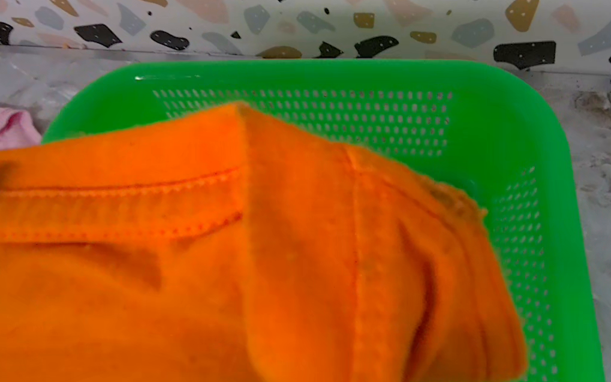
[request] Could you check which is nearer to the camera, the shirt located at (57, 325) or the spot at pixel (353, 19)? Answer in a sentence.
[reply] Of the shirt located at (57, 325) and the spot at pixel (353, 19), the shallower in depth is the shirt located at (57, 325).
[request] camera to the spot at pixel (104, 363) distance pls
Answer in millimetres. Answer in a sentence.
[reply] Along the camera's viewing axis, the spot at pixel (104, 363) is 108mm out.
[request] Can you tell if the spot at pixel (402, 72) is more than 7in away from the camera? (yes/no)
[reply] yes
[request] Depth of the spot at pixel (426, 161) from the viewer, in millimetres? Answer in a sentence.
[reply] The spot at pixel (426, 161) sits 335mm from the camera.
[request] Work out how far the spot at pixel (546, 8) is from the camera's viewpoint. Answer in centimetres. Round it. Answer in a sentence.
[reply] The range from the camera to the spot at pixel (546, 8) is 32cm.
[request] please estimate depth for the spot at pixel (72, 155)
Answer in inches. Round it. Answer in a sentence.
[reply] Looking through the camera, the spot at pixel (72, 155) is about 4in away.
